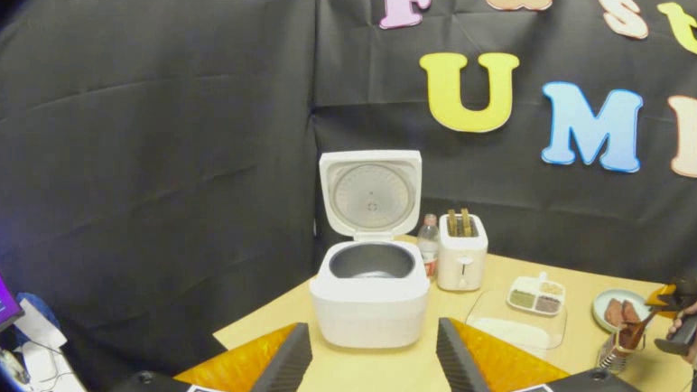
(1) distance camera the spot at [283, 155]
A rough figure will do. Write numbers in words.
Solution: One thousand two hundred twelve millimetres
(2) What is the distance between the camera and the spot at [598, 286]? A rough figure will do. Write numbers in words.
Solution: Six hundred fifteen millimetres
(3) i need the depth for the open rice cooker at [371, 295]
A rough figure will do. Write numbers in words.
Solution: Five hundred eleven millimetres
